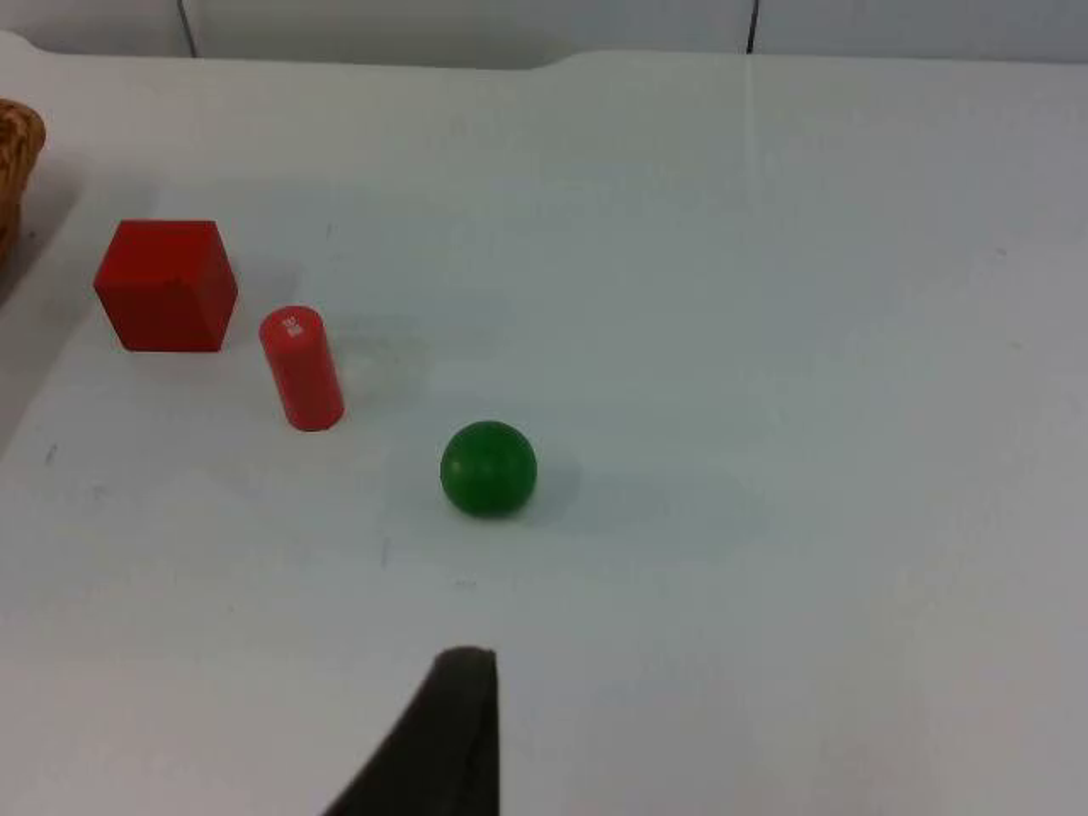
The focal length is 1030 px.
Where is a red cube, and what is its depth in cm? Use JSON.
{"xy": [164, 284], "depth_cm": 51.2}
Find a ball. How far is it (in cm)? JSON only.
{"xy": [488, 463], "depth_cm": 45.7}
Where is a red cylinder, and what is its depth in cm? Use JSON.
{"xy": [293, 332], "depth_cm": 47.0}
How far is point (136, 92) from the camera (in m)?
0.714
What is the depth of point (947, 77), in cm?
71.3
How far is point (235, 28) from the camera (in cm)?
76.1
